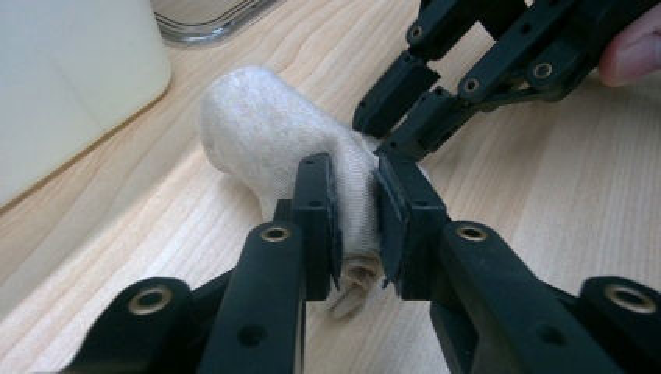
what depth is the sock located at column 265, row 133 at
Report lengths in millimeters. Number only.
106
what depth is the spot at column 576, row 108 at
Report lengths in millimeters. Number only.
187
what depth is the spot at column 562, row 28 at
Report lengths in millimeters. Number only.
109
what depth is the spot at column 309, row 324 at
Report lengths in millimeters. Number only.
122
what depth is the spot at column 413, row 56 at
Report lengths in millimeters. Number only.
148
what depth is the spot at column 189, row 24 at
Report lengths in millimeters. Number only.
216
